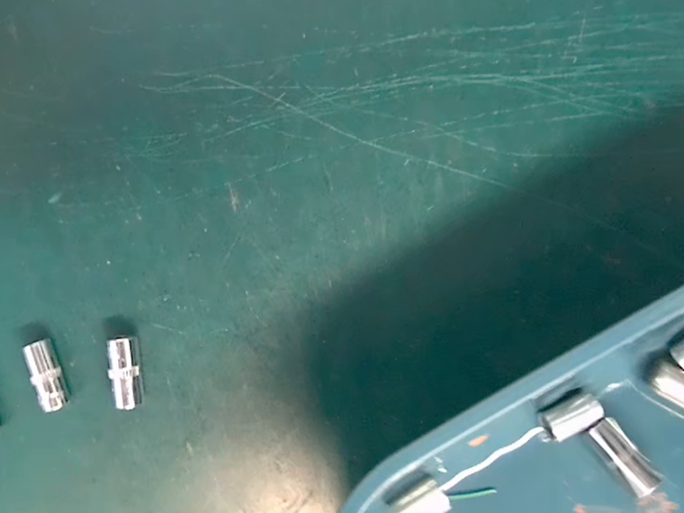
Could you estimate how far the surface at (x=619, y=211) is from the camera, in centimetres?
24.6 cm

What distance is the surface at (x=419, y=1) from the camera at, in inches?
9.1 in

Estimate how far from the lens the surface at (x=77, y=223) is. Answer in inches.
8.8 in

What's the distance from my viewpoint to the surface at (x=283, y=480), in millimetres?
242 mm

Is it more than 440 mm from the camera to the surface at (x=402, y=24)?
no

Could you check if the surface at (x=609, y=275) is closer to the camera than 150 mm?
no

